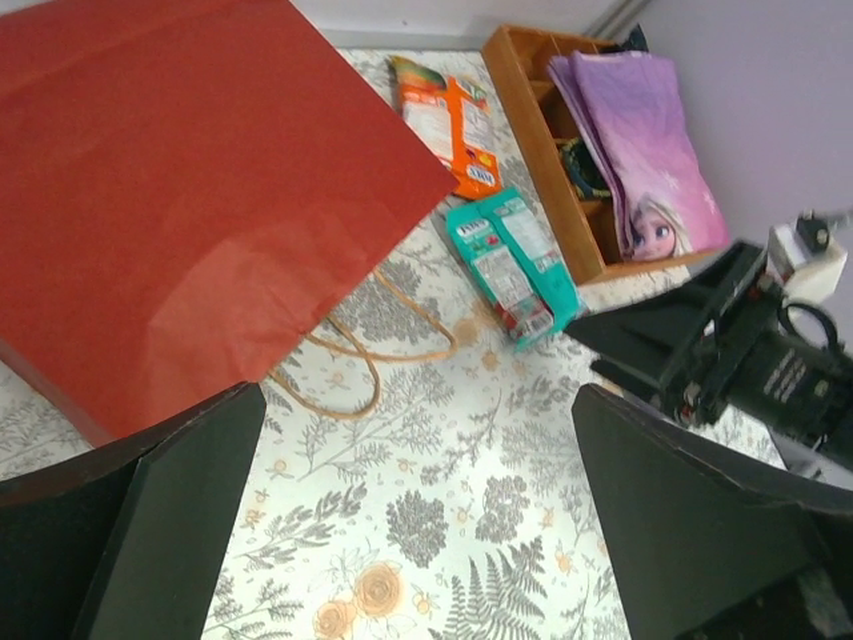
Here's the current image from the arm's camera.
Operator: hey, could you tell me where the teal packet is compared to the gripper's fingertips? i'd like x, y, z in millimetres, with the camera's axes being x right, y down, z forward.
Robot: (95, -88, 413)
